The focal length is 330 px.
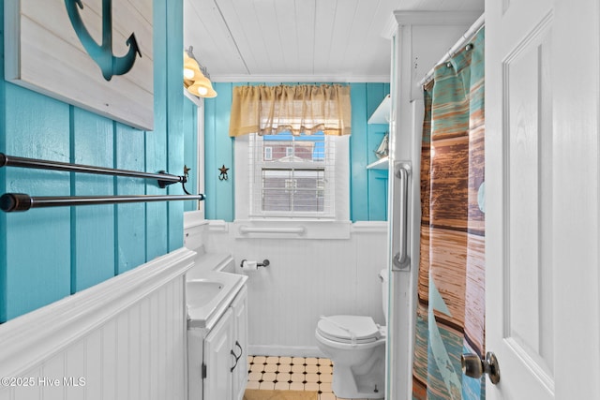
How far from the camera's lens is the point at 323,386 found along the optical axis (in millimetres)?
2221

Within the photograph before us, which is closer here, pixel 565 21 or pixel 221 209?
pixel 565 21

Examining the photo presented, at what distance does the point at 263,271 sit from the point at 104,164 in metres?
1.93

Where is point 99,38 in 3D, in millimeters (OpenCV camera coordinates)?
(-472, -380, 769)

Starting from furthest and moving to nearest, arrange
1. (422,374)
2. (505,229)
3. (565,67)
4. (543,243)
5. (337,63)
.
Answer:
(337,63), (422,374), (505,229), (543,243), (565,67)

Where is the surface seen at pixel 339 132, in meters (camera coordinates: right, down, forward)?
(0.31, -0.52, 2.53)

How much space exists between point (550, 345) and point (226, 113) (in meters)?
2.51

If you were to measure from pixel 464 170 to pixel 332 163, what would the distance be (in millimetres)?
1499

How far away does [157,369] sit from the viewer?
106cm

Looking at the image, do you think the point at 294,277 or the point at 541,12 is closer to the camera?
the point at 541,12

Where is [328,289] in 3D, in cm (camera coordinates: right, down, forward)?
(23, 72, 261)

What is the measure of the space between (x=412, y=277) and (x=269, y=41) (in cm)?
163

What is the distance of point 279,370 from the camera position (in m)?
2.41

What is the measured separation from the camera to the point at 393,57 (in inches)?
69.9

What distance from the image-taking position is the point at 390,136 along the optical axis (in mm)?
1781

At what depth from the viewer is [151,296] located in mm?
1024

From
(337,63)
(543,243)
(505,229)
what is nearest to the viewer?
(543,243)

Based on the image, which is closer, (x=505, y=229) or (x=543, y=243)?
(x=543, y=243)

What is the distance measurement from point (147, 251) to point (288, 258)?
1.66m

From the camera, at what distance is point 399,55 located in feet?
5.51

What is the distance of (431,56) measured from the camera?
168cm

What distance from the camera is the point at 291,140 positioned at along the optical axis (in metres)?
2.65

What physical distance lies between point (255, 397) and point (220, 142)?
6.08 feet
